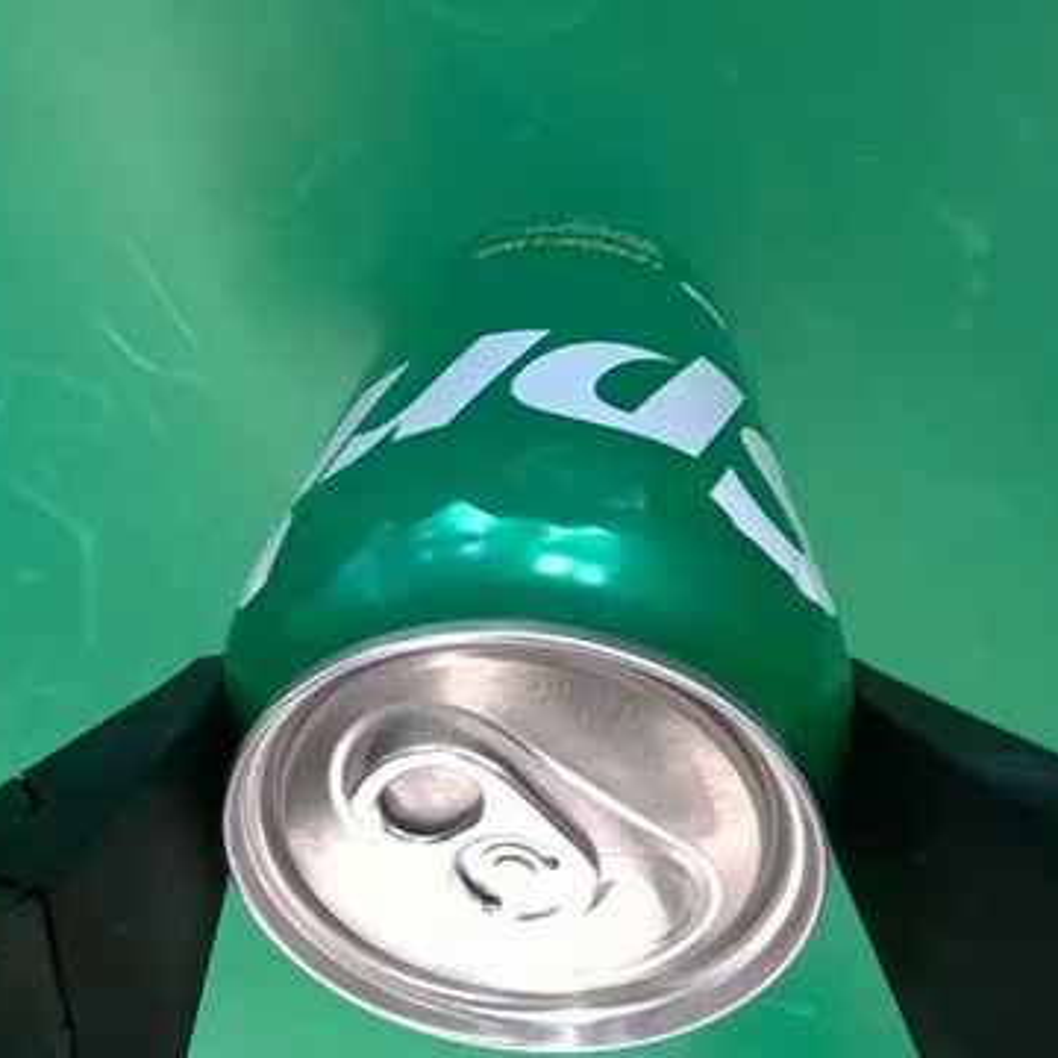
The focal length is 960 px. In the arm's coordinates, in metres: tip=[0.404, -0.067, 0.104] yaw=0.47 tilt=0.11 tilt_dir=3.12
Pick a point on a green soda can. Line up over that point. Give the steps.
Green soda can: pixel (521, 530)
Going straight down, the gripper lands at: (529, 702)
Error right in the picture ≈ -0.001 m
Error up in the picture ≈ 0.029 m
Picture right, in the arm's axes = (cos(yaw), sin(yaw)) = (cos(0.47), sin(0.47)) = (0.892, 0.453)
Picture up, in the arm's axes = (-sin(yaw), cos(yaw)) = (-0.453, 0.892)
Move = error right × picture right + error up × picture up = -0.001 × (0.892, 0.453) + 0.029 × (-0.453, 0.892) = (-0.014, 0.025) m
Goal = tip + move = (0.404, -0.067) + (-0.014, 0.025) = (0.390, -0.042) m
Length of the move = √((-0.014)² + 0.025²) = 0.029 m
Already lined up (within 0.02 m)? 0.029 ≥ 0.02, so no
